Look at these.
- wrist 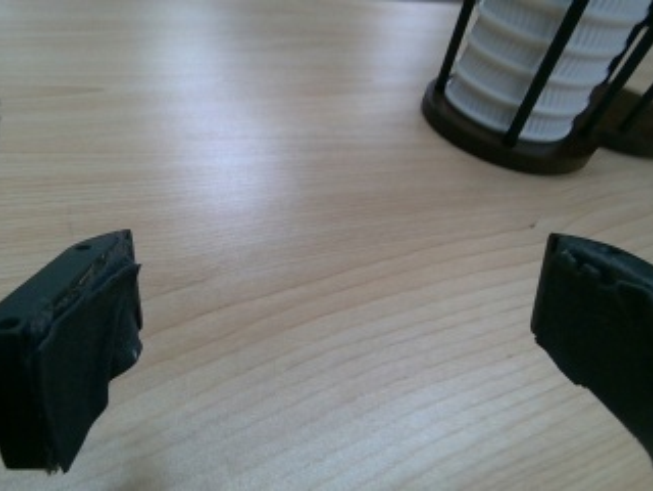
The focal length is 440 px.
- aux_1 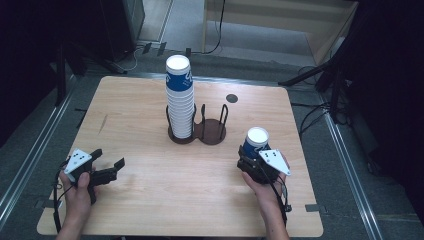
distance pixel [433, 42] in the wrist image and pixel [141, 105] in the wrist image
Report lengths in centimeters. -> 28.2
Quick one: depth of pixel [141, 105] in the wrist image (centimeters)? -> 23.0
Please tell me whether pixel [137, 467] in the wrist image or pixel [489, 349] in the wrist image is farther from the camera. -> pixel [489, 349] in the wrist image
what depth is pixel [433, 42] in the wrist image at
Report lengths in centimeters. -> 40.4
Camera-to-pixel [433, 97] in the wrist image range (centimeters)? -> 28.4
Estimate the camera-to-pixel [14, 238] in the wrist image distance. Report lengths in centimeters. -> 15.0
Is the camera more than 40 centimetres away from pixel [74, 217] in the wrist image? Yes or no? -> no
